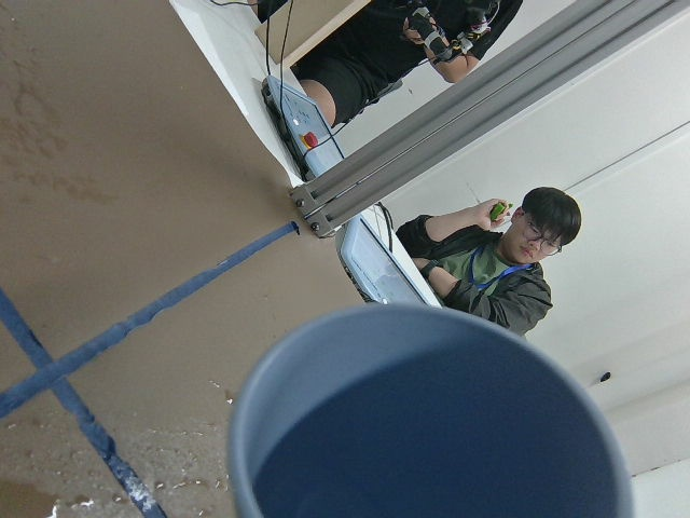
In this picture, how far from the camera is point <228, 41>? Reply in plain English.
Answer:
Point <228, 41> is at a depth of 99.3 cm.
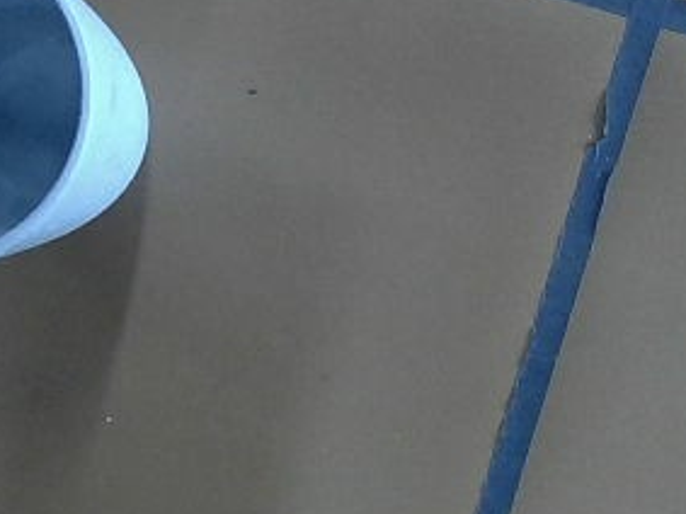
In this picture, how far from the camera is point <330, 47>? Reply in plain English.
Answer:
Point <330, 47> is at a depth of 34.4 cm.
